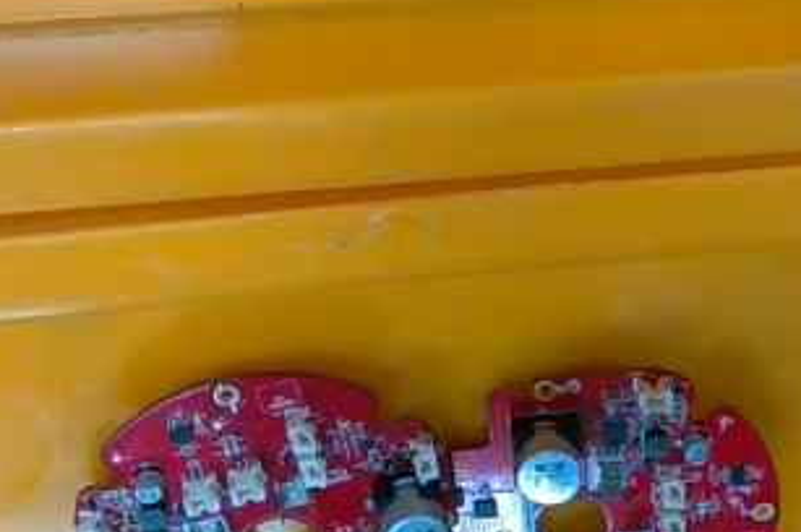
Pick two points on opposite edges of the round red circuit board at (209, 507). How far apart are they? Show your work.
Real span ~ 9.0 cm
Edges: (76, 507), (450, 507)
Span in pixels = 450 - 76 = 374 px
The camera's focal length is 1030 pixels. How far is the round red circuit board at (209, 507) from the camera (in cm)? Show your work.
Distance = focal length * real span / span in pixels = 1030 * 9.0 / 374 = 24.8 cm
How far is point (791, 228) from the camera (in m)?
0.18
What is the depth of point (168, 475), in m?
0.24
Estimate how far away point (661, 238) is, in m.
0.18
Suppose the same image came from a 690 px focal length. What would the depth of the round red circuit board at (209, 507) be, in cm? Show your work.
Distance = focal length * real span / span in pixels = 690 * 9.0 / 374 = 16.6 cm
